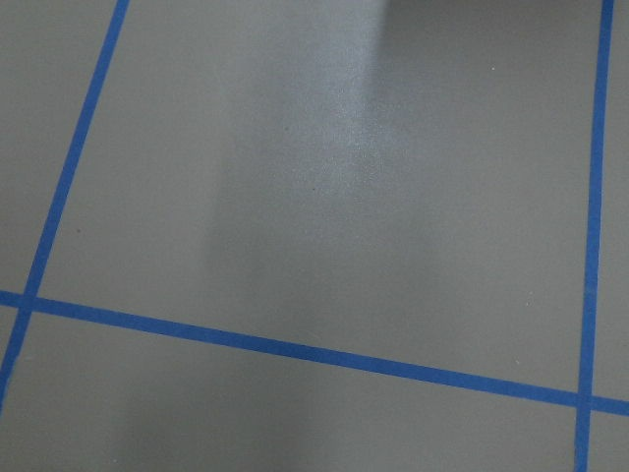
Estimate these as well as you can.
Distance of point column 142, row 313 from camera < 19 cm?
no
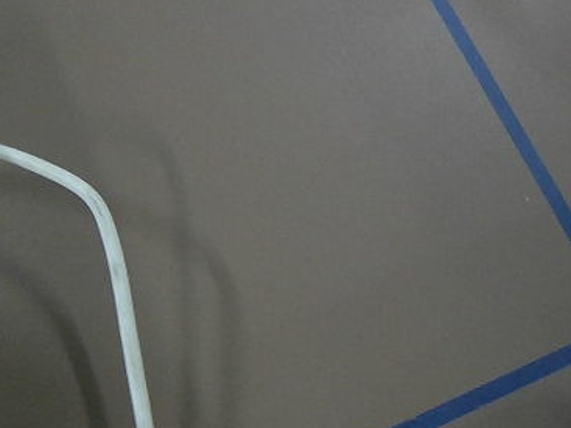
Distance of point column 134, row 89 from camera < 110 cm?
yes
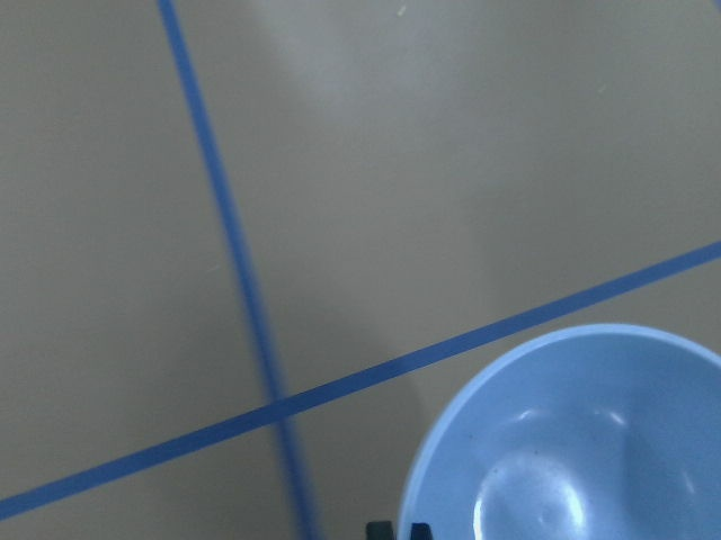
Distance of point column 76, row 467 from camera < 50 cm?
yes
